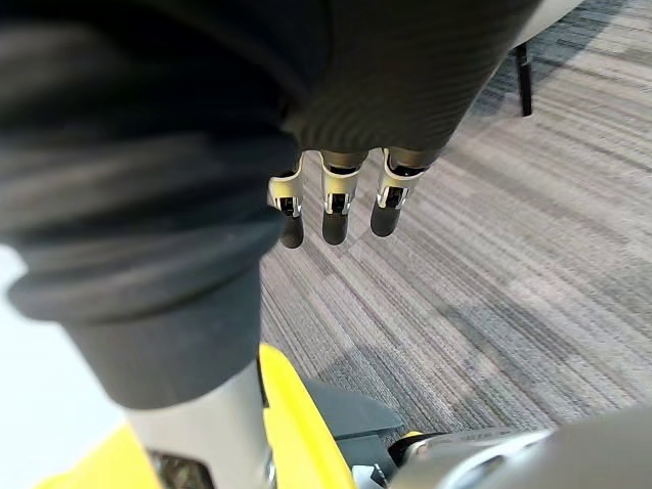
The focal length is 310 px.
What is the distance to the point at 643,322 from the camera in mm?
437

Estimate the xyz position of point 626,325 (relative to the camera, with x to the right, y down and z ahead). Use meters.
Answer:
(0.432, 0.117, 0.444)

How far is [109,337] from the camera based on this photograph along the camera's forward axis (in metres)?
0.049

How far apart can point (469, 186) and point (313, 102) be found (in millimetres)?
660

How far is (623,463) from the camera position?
11.1 centimetres

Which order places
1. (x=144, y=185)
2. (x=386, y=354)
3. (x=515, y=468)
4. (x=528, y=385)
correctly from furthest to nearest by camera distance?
(x=386, y=354) → (x=528, y=385) → (x=515, y=468) → (x=144, y=185)

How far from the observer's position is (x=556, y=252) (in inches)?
20.69

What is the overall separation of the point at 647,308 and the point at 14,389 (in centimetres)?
89.1

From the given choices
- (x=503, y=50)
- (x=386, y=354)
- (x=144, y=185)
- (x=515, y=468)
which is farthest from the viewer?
(x=386, y=354)

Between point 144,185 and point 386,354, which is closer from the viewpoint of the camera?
point 144,185

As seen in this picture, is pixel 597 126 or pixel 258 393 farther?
pixel 597 126

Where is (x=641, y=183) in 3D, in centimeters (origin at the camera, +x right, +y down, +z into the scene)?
(50.6, -9.8, 50.5)

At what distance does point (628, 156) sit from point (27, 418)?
990 mm

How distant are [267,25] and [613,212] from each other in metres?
0.664

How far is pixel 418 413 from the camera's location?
52.5cm

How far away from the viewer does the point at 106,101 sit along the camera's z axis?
0.037 meters

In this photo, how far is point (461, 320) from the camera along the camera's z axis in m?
0.553

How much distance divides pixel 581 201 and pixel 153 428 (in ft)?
2.226

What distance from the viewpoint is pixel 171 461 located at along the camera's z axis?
2.41 inches

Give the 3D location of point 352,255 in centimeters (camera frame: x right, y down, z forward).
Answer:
(6.0, 2.6, 72.0)

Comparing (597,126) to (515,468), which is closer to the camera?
(515,468)

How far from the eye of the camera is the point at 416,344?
57.4 cm

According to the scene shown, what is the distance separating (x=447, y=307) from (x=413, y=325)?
73 millimetres
